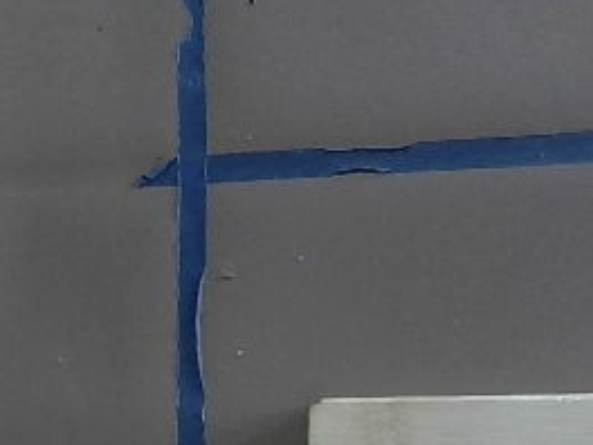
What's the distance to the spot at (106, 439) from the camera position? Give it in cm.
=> The camera is 34.9 cm from the spot at (106, 439).
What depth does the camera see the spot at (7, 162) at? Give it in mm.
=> I'd estimate 371 mm.
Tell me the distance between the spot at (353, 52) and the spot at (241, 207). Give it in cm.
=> My estimate is 6.5 cm.
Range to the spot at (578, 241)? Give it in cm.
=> Roughly 34.1 cm.
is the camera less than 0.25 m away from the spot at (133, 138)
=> No
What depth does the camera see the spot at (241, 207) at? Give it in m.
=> 0.357 m, roughly.
